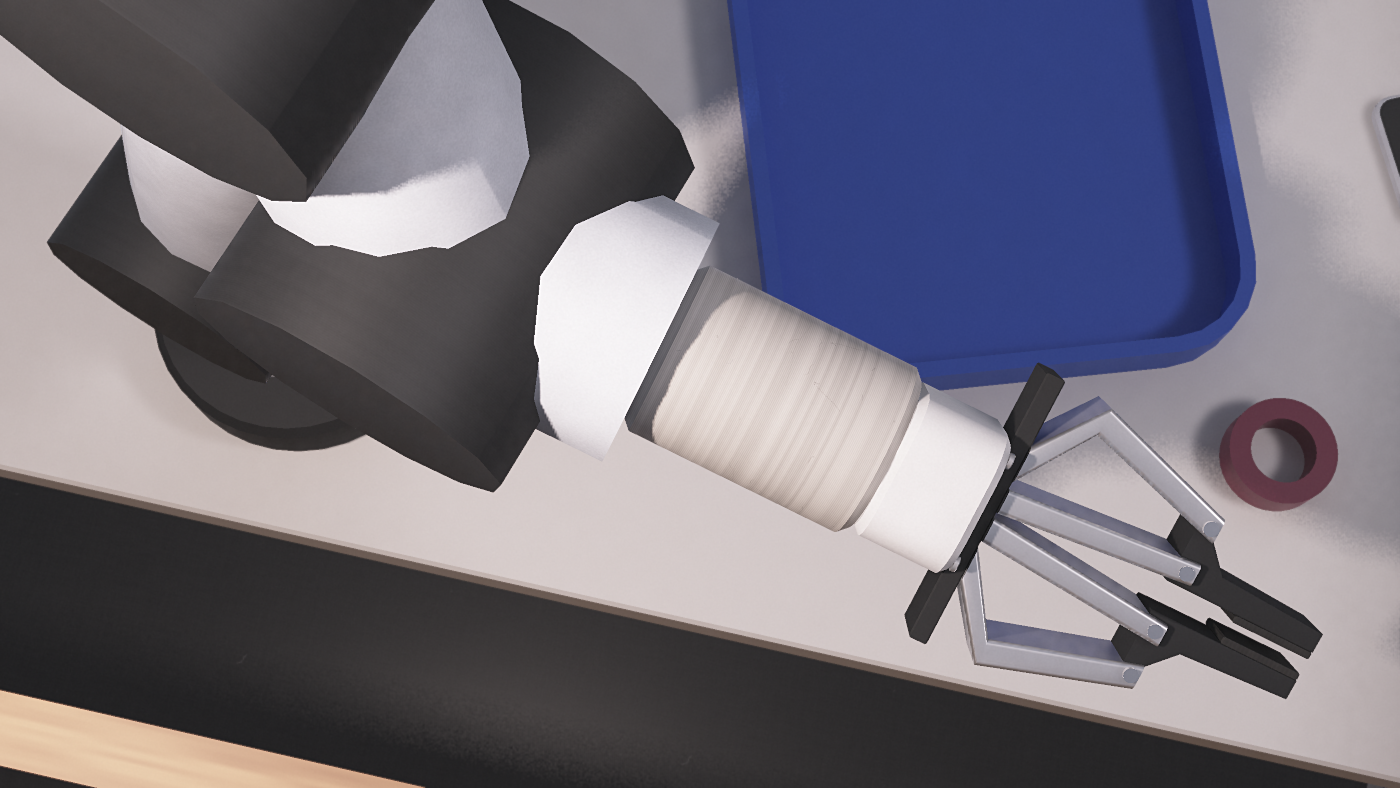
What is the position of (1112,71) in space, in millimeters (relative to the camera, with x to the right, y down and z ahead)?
(214, -168, 1021)

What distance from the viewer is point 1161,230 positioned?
99.9 centimetres

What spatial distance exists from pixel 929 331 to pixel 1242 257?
15.7 cm

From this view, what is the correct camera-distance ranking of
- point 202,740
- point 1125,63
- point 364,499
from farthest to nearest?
point 1125,63, point 364,499, point 202,740

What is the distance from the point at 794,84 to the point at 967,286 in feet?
0.46

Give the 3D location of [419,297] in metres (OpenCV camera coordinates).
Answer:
(-0.075, -0.026, 0.528)

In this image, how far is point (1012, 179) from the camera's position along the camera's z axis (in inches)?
39.55

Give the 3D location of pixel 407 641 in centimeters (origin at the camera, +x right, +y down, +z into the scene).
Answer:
(-23.7, 20.0, 158.9)

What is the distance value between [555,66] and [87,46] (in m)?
0.13

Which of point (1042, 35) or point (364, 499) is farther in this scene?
point (1042, 35)

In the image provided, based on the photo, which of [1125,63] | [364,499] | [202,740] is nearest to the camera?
[202,740]

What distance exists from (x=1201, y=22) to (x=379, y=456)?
46.9 centimetres

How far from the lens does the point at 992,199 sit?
100.2cm

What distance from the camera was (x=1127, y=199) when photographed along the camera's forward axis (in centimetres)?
100.3

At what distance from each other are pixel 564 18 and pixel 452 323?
52.7 cm

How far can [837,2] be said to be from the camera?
1.03 metres

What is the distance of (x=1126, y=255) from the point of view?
0.99 m

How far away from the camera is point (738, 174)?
100.6cm

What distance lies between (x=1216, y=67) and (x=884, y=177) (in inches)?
6.93

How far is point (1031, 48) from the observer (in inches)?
40.29

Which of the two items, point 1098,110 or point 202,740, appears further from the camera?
point 1098,110

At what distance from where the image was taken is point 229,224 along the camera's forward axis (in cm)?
67.6
